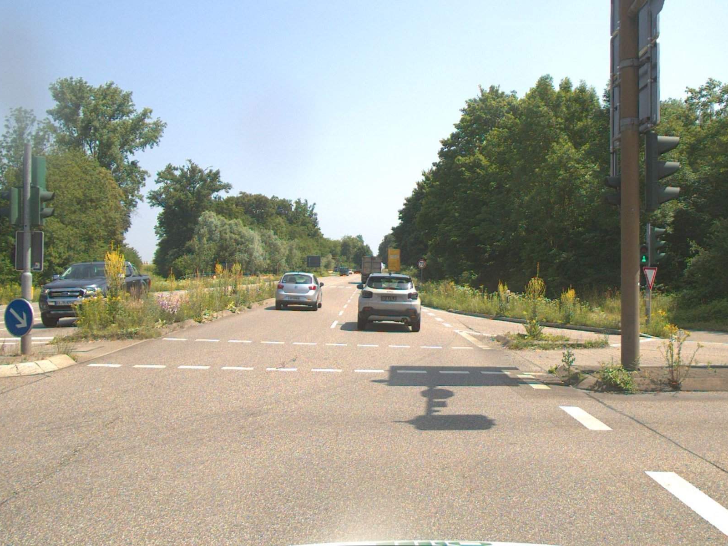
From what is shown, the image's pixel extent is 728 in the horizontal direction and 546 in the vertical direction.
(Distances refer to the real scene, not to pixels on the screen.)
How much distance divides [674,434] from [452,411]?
94.7 inches

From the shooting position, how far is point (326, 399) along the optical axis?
9.28 metres

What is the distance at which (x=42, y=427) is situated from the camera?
7.45 m

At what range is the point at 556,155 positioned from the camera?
3720 centimetres

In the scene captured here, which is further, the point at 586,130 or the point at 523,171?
the point at 523,171

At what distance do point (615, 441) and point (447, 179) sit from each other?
161 ft

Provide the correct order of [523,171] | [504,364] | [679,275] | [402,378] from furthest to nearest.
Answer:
[523,171], [679,275], [504,364], [402,378]

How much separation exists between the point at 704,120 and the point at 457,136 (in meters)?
18.0

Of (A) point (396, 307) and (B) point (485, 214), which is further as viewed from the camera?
(B) point (485, 214)

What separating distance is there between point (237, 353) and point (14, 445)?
7.67 m

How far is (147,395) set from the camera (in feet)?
31.0

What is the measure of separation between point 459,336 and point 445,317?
30.5 feet

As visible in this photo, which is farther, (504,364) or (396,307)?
(396,307)

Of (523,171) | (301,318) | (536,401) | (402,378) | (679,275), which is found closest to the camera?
(536,401)

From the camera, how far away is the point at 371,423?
774cm

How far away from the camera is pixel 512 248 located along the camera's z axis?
44650 millimetres

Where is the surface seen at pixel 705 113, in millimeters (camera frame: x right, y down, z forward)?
(22500, -10059, 47530)

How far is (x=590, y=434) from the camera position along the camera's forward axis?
7.31 m

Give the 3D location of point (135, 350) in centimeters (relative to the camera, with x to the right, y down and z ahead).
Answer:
(-446, 145, 1459)

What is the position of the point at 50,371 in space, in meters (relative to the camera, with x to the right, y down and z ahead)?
(-4.64, 1.38, 11.09)

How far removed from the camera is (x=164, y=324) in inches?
703

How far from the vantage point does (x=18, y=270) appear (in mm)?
65781

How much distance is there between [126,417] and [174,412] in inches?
19.8
